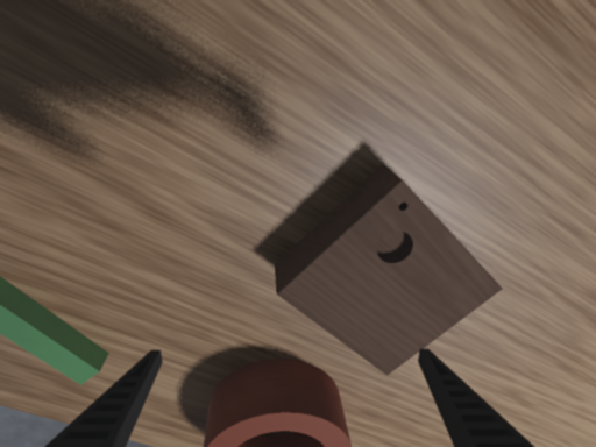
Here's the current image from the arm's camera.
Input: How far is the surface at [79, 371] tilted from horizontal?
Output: 0°
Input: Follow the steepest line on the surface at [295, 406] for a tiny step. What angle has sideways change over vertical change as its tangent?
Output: 1°
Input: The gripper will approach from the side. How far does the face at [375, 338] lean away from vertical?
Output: 90°
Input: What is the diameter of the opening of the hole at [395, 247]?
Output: 2.2 cm
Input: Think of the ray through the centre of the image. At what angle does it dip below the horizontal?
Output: 64°
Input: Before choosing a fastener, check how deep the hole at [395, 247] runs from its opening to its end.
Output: 0.8 cm
